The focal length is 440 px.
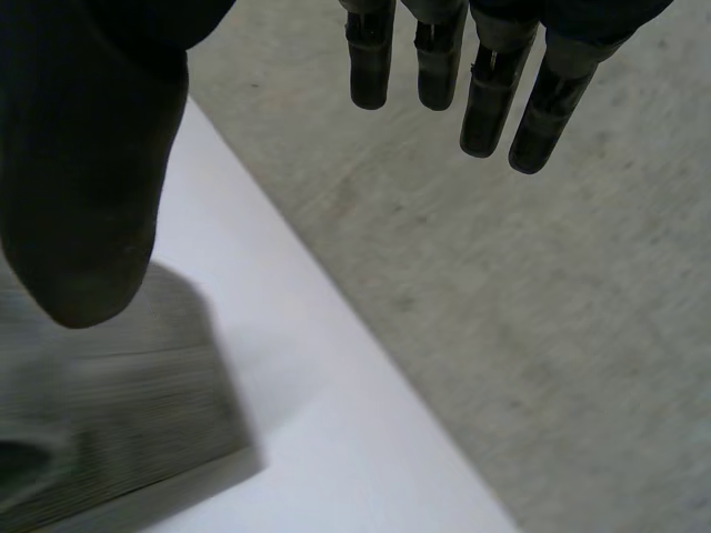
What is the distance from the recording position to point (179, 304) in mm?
367

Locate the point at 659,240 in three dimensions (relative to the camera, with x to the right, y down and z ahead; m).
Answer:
(0.368, -0.027, 0.518)

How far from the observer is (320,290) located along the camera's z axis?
620 millimetres

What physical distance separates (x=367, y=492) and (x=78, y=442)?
0.254 meters

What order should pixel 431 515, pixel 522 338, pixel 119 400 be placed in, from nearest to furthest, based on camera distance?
pixel 119 400
pixel 431 515
pixel 522 338

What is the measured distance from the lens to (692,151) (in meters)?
0.502

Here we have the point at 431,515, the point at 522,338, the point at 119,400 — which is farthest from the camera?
the point at 522,338

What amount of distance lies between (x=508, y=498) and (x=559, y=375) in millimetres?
188

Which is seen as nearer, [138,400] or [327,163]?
[138,400]

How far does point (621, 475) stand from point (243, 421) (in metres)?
0.495

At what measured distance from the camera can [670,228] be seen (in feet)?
1.685

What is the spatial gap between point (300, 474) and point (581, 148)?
0.492 m

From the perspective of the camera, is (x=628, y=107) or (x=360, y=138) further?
(x=360, y=138)

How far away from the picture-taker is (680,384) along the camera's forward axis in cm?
51.8

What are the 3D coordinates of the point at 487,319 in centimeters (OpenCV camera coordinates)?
(18.4, 7.7, 59.4)

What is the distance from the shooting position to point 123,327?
0.997 ft

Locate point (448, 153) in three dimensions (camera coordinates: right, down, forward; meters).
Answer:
(0.132, -0.150, 0.600)

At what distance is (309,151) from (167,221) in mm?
295

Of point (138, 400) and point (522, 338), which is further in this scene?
point (522, 338)

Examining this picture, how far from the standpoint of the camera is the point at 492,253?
587 millimetres

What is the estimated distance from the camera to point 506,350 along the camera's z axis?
58.8 centimetres

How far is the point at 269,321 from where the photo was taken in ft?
1.513

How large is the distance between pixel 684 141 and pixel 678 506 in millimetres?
437
